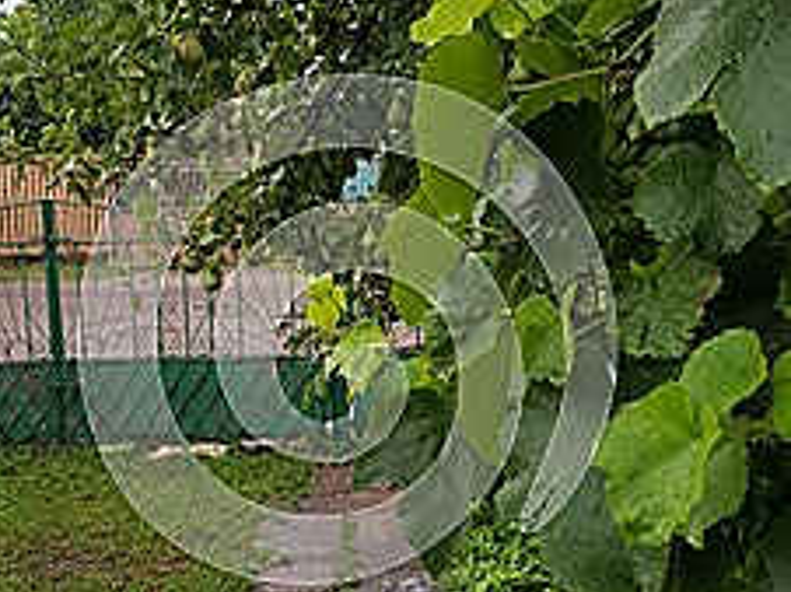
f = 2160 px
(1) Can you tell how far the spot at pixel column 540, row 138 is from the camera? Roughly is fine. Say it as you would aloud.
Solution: one hundred sixty centimetres
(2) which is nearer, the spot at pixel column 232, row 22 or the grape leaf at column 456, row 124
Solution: the grape leaf at column 456, row 124
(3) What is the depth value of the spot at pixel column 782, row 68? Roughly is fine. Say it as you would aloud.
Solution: one hundred forty centimetres
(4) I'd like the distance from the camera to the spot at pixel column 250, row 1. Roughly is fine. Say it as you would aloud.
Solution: two hundred ninety-one centimetres
